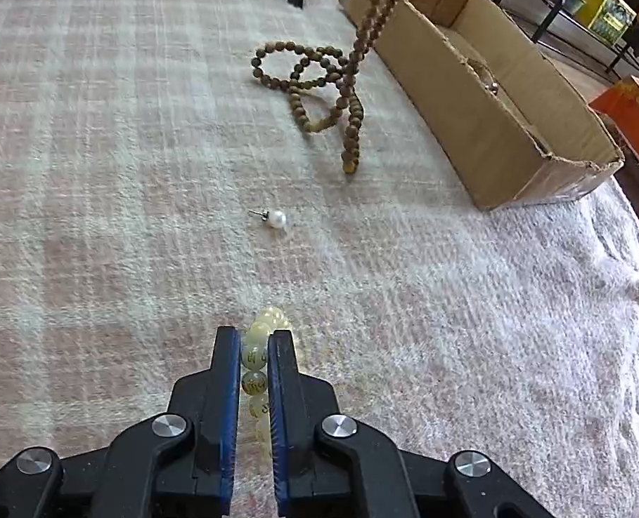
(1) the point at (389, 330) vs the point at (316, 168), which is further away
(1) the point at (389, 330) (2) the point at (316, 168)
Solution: (2)
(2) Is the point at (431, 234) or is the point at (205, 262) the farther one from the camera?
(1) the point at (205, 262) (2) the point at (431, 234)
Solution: (2)
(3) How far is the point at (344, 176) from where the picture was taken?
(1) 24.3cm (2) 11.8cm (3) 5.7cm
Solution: (1)
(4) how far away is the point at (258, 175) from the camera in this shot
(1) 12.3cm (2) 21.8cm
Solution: (2)
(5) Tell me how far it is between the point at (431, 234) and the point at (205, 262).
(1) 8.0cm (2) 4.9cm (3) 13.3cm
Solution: (3)
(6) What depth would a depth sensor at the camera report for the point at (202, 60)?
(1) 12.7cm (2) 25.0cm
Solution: (2)
